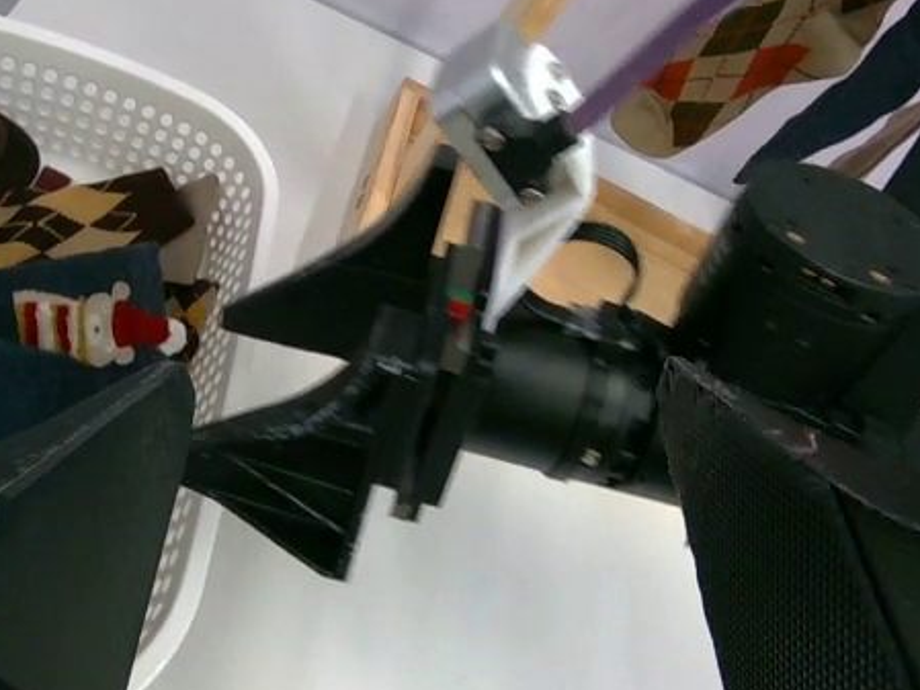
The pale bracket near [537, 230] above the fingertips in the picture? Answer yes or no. yes
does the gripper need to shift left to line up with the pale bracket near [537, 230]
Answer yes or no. no
